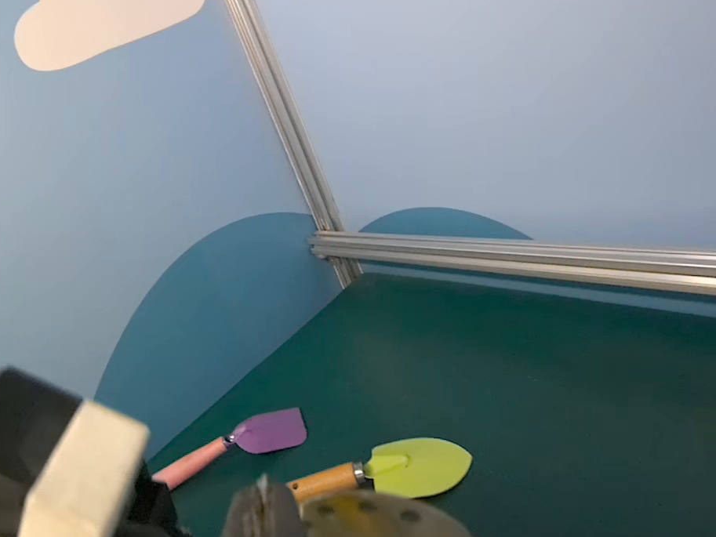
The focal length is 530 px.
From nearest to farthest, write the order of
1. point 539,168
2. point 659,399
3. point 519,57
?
point 659,399 < point 519,57 < point 539,168

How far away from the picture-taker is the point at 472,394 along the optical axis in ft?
2.076

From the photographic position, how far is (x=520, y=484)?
1.705ft

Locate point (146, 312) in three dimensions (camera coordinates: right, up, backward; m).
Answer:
(-0.324, -0.061, -0.766)

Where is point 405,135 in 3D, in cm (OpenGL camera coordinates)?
(6.1, 18.1, -76.6)

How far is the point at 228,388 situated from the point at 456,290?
1.263ft

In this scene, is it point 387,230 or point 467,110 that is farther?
point 387,230

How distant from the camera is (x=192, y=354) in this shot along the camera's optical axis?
816 millimetres

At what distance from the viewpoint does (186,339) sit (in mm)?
808

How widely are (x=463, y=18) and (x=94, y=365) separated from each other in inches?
25.54

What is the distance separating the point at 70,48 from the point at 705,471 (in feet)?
2.642

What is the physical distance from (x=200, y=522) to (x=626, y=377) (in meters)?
0.461

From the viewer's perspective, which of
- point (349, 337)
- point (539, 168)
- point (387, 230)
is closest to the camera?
point (539, 168)

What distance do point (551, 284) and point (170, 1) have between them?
661 millimetres

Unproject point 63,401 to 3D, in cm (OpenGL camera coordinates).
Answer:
(-9.1, -3.8, -15.2)

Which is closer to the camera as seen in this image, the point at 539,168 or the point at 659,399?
the point at 659,399

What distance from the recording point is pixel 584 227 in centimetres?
67.4

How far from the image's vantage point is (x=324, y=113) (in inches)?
33.39

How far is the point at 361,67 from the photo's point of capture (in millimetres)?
752

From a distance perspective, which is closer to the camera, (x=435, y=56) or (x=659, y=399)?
(x=659, y=399)

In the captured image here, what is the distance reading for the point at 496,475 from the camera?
53.6cm

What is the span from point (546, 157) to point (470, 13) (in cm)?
17.8

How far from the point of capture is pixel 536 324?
0.698 meters
